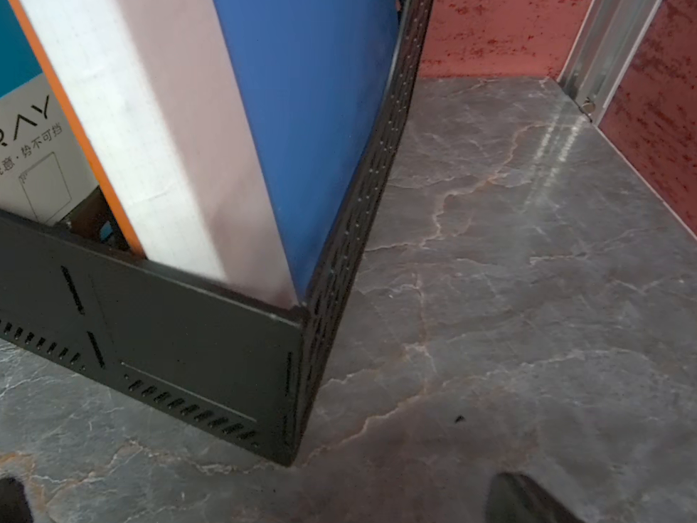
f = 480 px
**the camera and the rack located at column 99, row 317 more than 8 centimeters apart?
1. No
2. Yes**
2

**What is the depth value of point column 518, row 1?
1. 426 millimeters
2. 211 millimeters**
1

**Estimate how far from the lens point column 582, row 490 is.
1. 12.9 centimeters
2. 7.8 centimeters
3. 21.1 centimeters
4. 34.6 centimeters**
3

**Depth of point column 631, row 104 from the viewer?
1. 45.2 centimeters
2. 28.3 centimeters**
1

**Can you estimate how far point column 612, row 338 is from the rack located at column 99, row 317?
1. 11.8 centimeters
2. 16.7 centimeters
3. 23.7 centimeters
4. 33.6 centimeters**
3

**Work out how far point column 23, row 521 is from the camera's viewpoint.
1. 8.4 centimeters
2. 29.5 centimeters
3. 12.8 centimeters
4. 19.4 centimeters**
1

